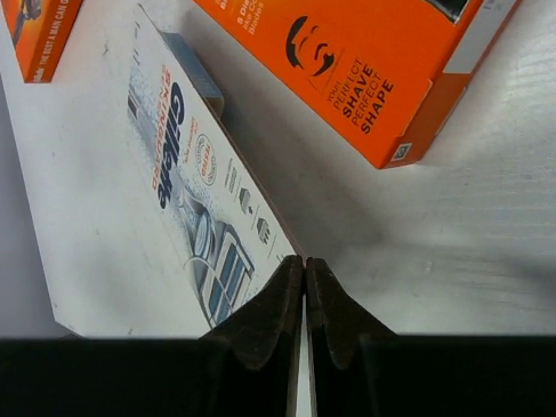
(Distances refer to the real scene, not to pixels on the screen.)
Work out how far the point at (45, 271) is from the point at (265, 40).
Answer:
652mm
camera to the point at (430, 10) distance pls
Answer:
123mm
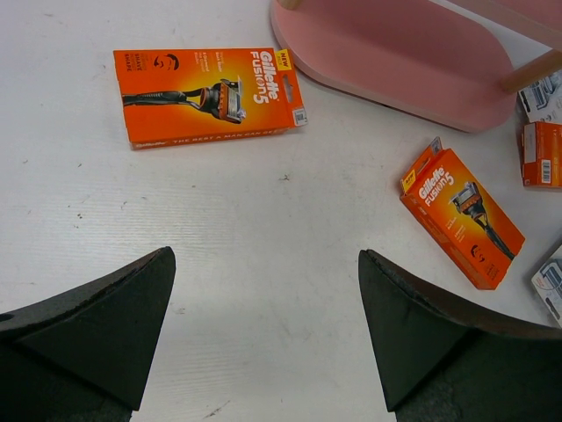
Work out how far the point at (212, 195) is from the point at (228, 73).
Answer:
136mm
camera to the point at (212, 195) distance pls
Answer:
375mm
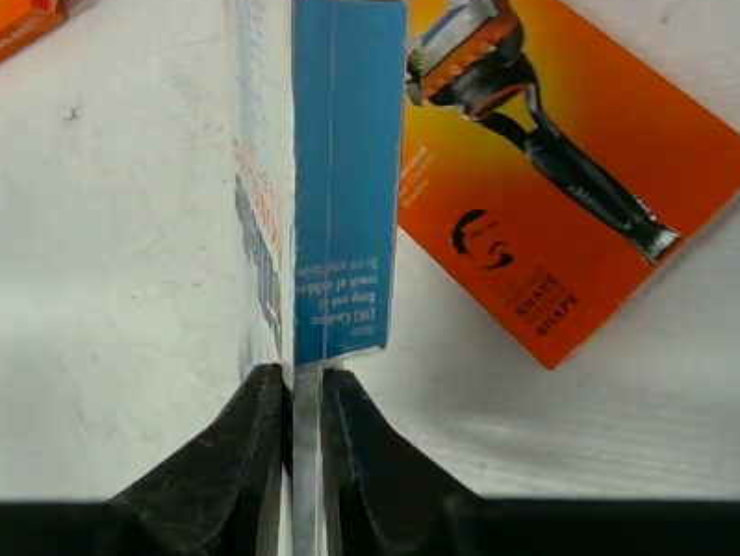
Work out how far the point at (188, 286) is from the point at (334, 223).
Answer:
262mm
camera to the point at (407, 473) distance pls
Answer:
89mm
